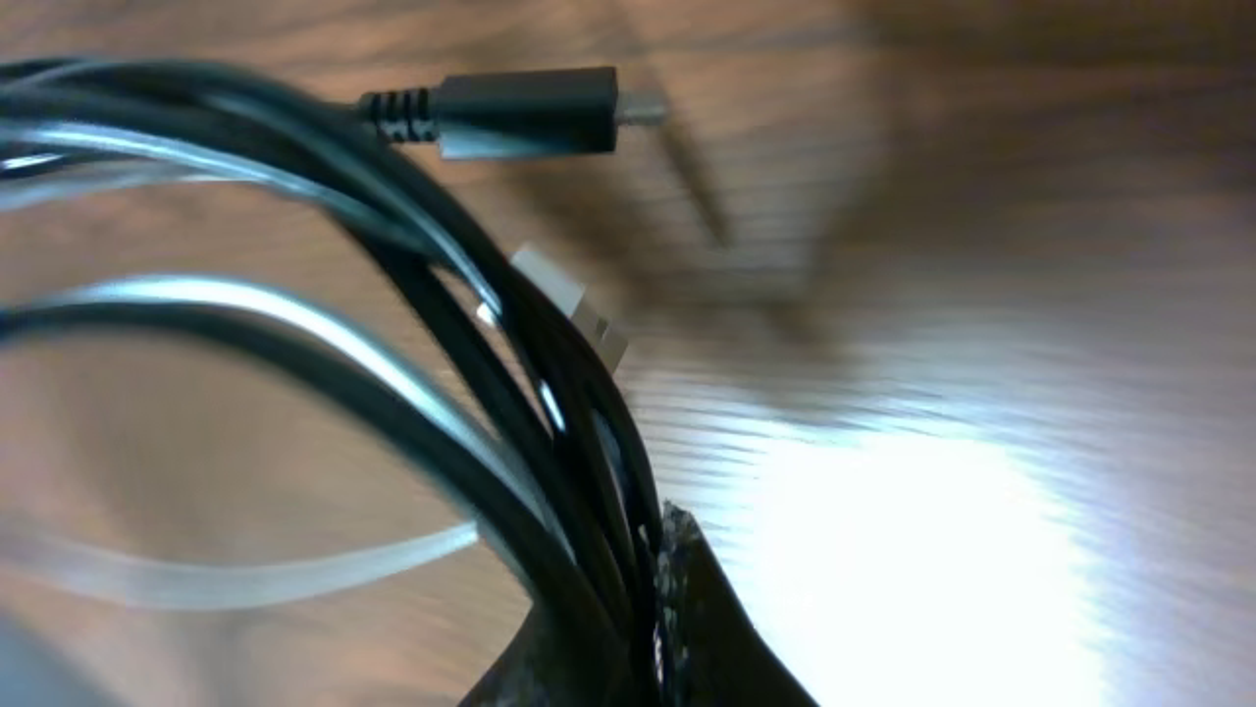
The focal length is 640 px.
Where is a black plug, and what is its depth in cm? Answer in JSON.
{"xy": [521, 114], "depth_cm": 10.9}
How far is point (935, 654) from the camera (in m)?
0.134
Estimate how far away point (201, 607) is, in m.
0.348
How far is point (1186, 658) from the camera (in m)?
0.110
